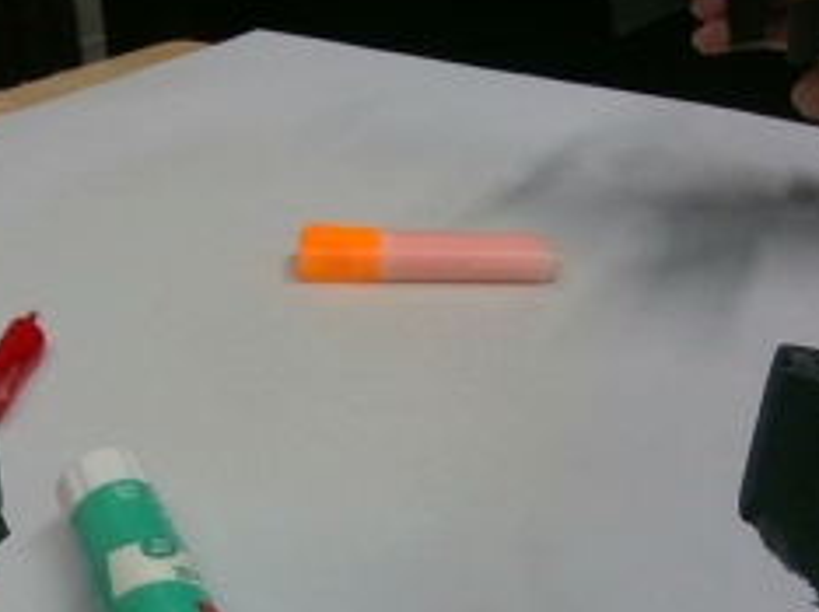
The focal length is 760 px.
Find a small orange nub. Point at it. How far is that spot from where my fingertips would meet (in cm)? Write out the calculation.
Where the fingertips would meet: at (361, 390), depth ~ 11.4 cm
Small orange nub: at (337, 246), depth ~ 32.9 cm
Ahead = object depth - fingertip depth = 32.9 - 11.4 = 21.5 cm
Right of the fingertips ~ 0.8 cm
Down from the fingertips ~ -4.8 cm
Total distance = sqrt(ahead**2 + right**2 + down**2) = sqrt(21.5**2 + 0.8**2 + (-4.8)**2) = 22.0 cm
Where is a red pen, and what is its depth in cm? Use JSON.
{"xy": [15, 354], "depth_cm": 27.0}
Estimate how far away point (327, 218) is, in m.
0.387
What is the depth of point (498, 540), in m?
0.216
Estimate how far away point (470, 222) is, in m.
0.389
